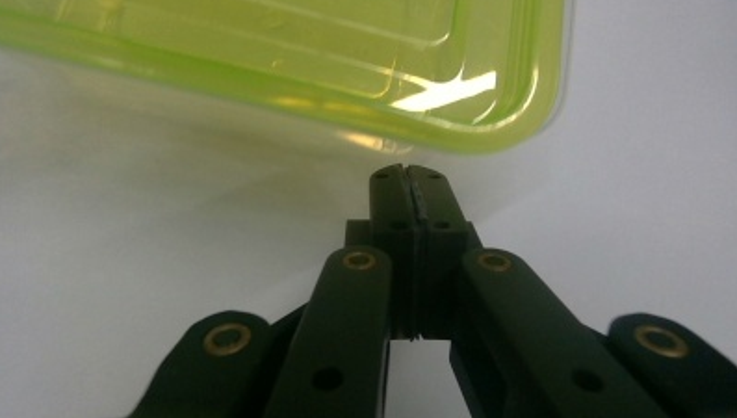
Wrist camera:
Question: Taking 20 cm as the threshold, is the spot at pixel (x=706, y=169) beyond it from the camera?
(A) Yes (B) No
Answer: B

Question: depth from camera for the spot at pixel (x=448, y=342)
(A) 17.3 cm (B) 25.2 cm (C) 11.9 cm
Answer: C

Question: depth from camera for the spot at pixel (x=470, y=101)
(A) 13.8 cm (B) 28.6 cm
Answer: A

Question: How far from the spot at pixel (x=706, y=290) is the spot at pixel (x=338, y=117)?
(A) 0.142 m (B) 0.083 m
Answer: A

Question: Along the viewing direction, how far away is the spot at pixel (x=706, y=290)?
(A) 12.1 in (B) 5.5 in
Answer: B

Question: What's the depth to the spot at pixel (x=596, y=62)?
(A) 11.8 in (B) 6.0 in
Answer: B

